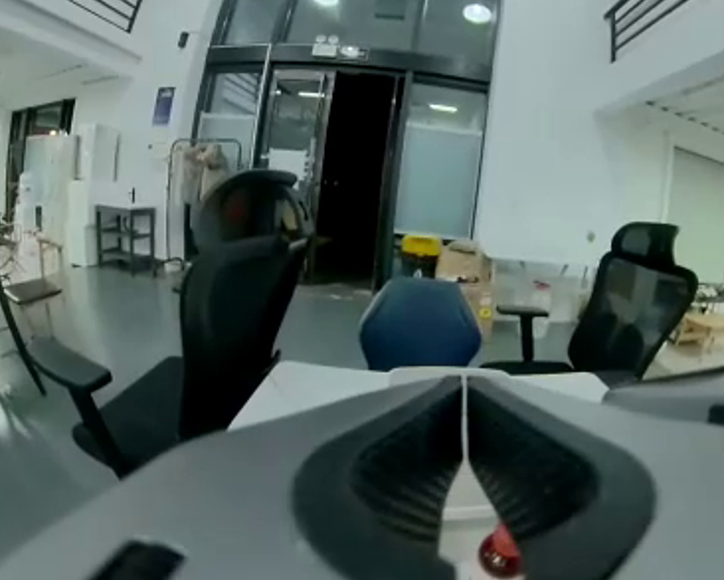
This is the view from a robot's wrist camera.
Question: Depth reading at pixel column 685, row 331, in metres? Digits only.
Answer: 2.18

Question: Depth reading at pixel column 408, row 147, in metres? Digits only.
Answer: 2.99

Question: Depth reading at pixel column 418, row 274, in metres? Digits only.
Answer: 3.00

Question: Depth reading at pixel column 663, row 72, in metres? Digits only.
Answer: 1.10

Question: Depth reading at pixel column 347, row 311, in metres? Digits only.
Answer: 2.98

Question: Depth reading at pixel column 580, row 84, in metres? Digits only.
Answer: 2.08

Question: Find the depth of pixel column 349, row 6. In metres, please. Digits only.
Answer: 2.68

